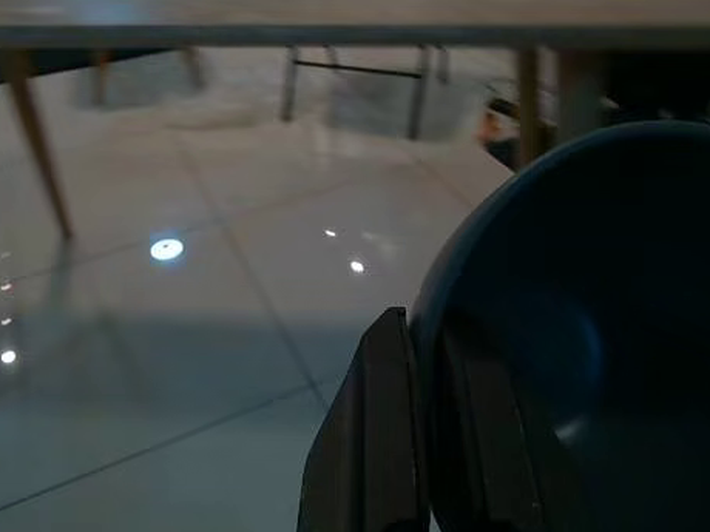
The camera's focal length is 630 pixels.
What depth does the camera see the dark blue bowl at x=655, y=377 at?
I'd say 136 mm.
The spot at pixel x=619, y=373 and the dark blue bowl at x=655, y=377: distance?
My estimate is 7 mm.
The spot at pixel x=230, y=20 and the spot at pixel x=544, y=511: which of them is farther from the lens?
The spot at pixel x=230, y=20 is the farther one.
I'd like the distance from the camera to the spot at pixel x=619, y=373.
Estimated at 138 mm.
